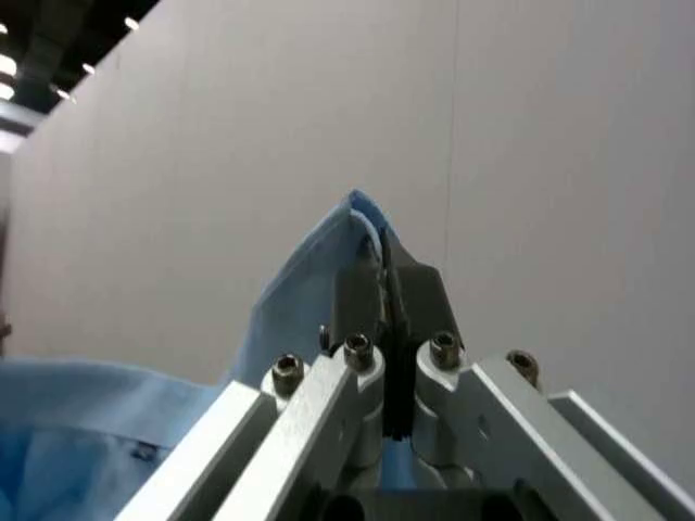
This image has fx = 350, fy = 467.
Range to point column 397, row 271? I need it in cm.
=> 11.9 cm
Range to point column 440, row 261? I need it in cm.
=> 65.0 cm
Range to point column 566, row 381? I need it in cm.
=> 51.0 cm
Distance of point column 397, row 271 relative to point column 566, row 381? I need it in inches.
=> 20.2 in
